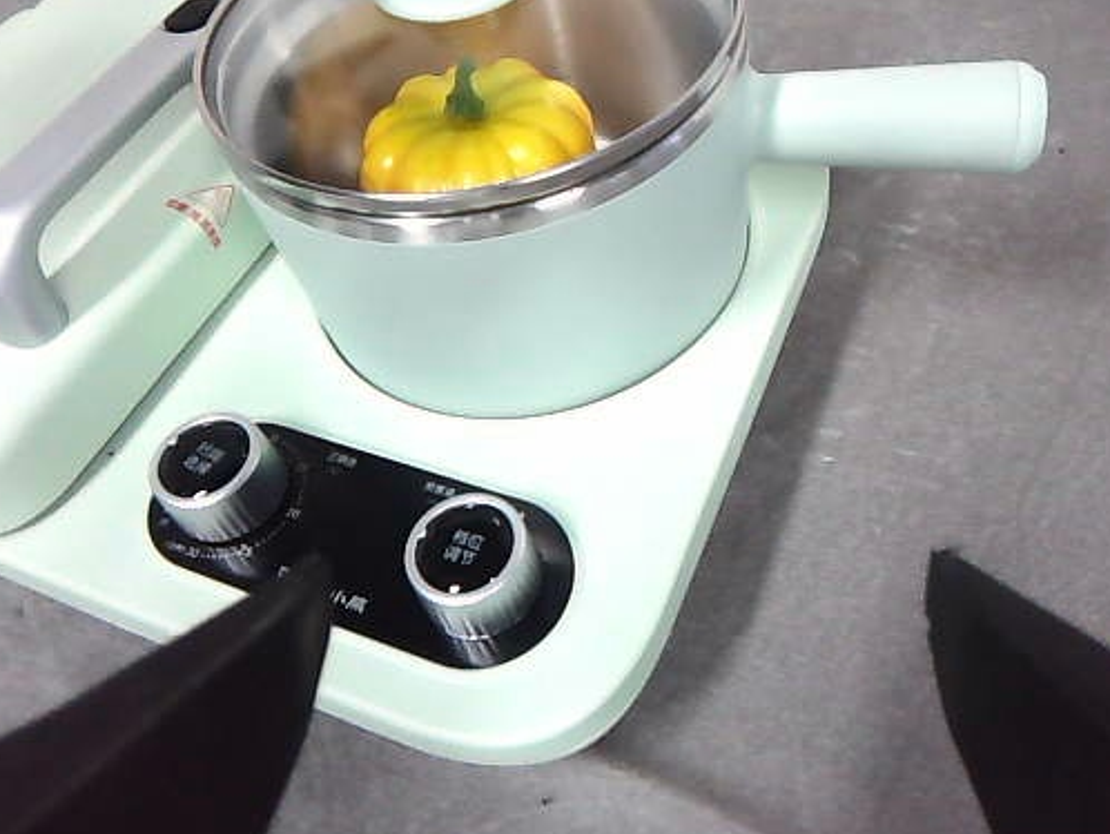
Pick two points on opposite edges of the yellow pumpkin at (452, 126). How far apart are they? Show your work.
True span ≈ 7.2 cm
Endpoints: (364, 141), (584, 104)
Apparent span = √((584 − 364)² + (141 − 104)²) = 223 px
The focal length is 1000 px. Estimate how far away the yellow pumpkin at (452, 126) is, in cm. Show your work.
Depth = focal length × true span ÷ apparent span = 1000 × 7.2 ÷ 223 = 32.3 cm
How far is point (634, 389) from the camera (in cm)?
31.0
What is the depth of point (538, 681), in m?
0.256
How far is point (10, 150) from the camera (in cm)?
37.1
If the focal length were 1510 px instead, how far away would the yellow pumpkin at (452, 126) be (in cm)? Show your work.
Depth = focal length × true span ÷ apparent span = 1510 × 7.2 ÷ 223 = 48.8 cm
